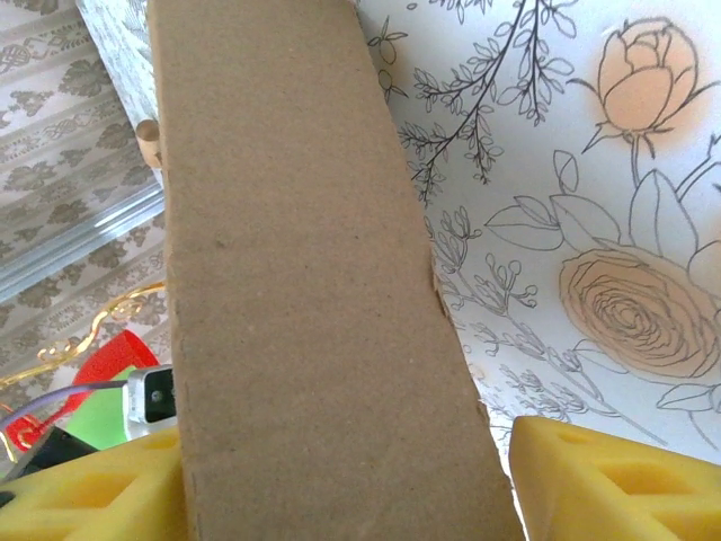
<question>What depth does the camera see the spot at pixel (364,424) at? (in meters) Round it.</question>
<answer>0.07</answer>
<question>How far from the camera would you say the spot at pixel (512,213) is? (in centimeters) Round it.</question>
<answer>12</answer>
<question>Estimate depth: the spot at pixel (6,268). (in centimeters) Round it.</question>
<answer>78</answer>
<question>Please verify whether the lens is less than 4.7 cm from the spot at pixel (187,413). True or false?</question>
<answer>False.</answer>
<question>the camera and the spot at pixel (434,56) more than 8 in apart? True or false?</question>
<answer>False.</answer>
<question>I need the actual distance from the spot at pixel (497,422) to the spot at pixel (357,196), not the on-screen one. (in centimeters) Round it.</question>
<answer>16</answer>
